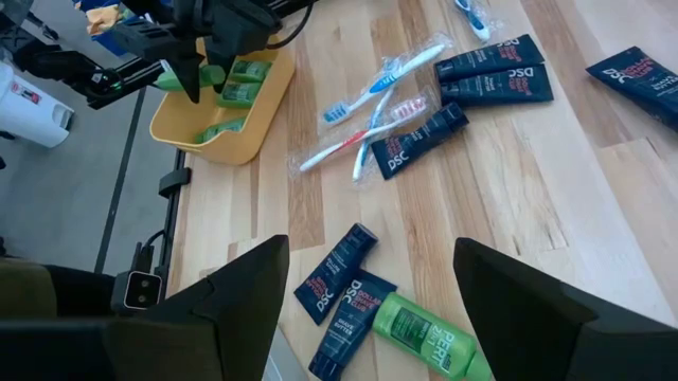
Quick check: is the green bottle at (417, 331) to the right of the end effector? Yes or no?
yes

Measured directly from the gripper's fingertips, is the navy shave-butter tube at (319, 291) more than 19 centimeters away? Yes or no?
yes

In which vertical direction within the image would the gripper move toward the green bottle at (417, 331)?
down

